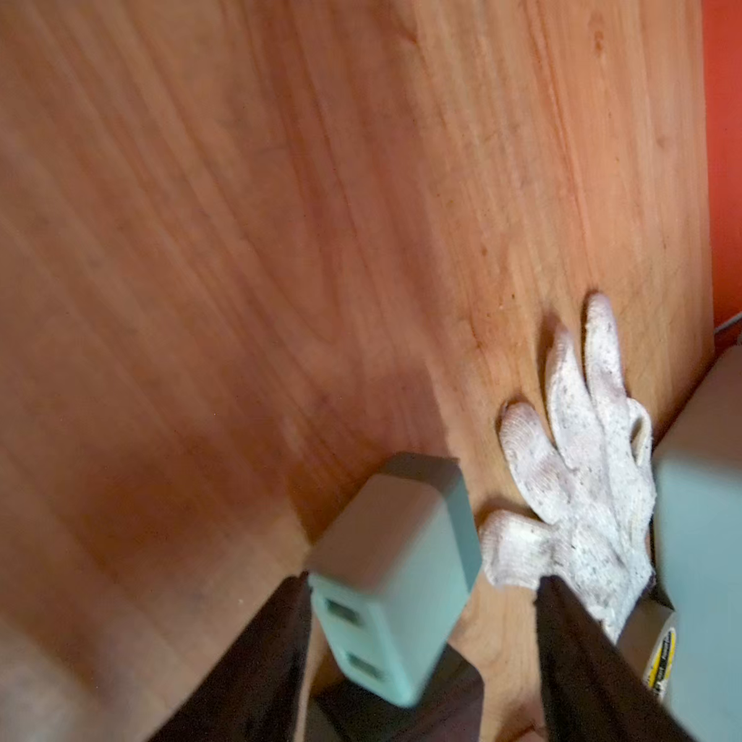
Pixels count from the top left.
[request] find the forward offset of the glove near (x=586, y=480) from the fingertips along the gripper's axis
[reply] ~0.10 m
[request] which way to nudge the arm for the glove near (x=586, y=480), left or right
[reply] right
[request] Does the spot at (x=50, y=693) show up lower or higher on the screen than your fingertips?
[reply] lower
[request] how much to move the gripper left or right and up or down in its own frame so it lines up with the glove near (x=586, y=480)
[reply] right: 0.09 m / down: 0.06 m
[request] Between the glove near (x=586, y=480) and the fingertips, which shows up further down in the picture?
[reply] the fingertips
